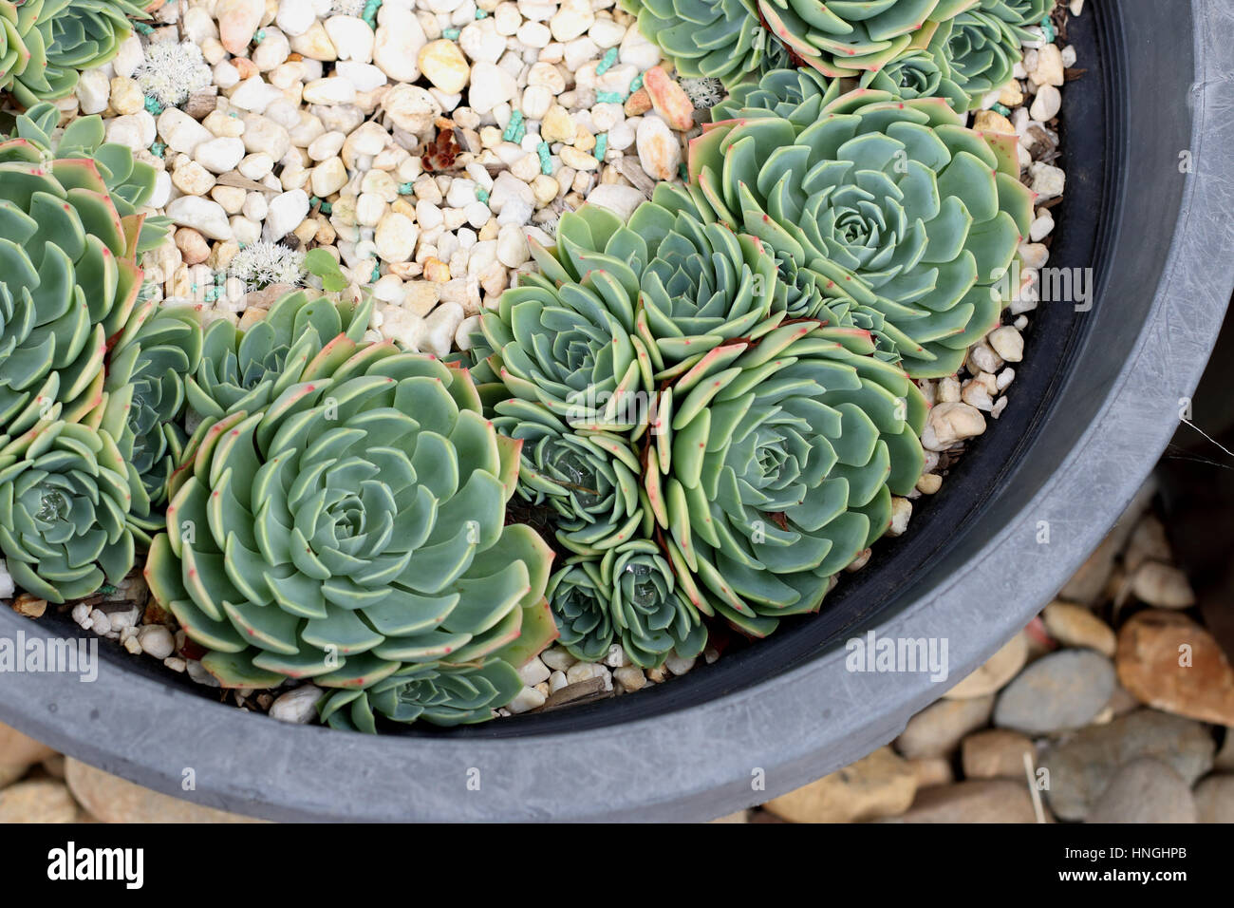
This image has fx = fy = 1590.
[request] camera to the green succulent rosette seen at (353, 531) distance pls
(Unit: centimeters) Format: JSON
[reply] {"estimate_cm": 53.3}
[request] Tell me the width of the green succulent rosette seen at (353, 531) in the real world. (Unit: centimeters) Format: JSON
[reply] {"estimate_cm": 13.0}
